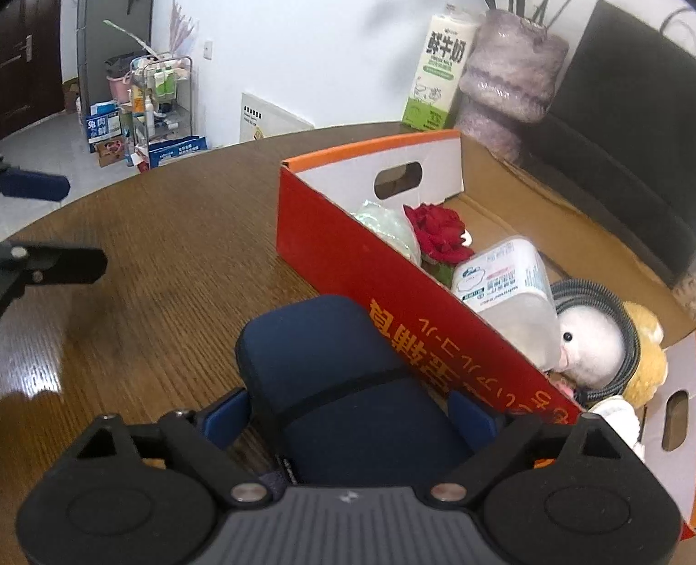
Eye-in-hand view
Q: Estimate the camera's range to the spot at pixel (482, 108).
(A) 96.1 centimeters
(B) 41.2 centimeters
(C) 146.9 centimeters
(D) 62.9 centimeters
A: B
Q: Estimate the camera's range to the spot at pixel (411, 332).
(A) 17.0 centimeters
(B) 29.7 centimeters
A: A
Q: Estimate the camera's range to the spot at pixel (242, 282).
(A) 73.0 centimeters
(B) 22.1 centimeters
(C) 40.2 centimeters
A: B
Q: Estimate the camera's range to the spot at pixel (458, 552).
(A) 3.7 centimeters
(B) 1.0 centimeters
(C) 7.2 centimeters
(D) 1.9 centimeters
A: A
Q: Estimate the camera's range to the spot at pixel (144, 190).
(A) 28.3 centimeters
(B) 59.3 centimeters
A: A
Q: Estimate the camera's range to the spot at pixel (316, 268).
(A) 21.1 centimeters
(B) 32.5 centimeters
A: A
